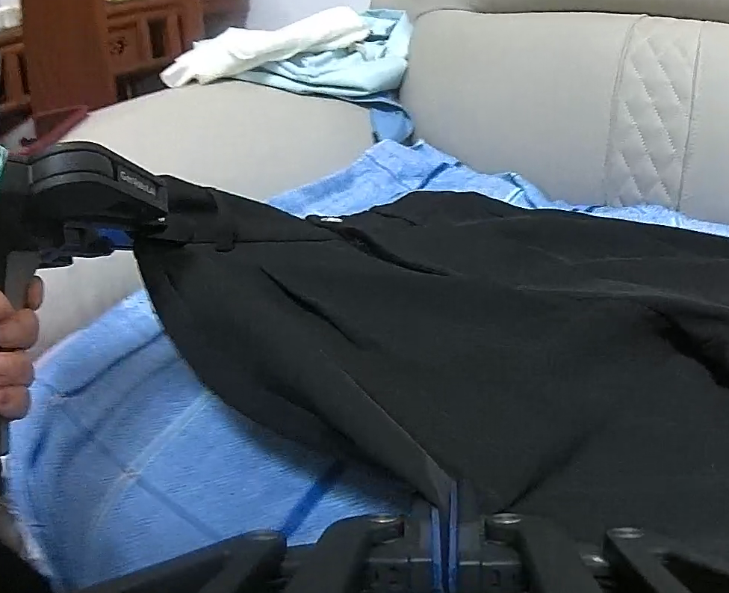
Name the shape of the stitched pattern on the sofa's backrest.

The stitching forms a pattern of diamonds.

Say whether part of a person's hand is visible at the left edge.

Yes, some fingers are visible.

Is the spot at pixel column 311, row 0 farther from the camera than the blue sheet at column 152, row 434? (yes/no)

yes

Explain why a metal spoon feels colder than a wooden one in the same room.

Metal conducts heat away from your skin faster than wood does.

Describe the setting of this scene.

It is an indoor room with a light-coloured padded sofa and wooden furniture behind it.

At what distance from the camera does the black pants at column 600, row 344 appear?

23.1 cm

